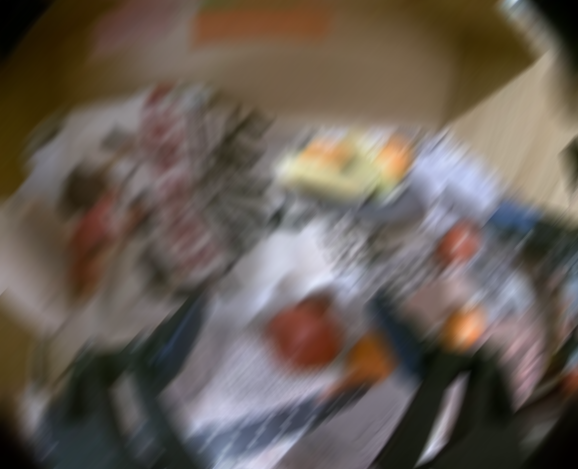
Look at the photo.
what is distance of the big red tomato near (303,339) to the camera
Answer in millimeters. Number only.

118

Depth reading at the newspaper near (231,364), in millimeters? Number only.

132

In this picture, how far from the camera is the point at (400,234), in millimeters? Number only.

235

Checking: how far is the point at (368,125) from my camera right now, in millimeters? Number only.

378

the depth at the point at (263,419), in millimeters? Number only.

103

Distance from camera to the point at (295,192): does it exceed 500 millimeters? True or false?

False.

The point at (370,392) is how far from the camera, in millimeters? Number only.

119

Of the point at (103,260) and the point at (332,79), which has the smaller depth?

point at (103,260)

